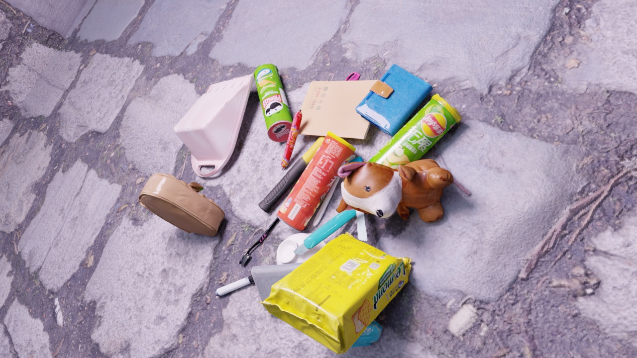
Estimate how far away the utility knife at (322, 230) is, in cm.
92.2
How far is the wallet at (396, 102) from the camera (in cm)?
95.0
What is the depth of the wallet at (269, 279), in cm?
91.2
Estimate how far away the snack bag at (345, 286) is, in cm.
77.9
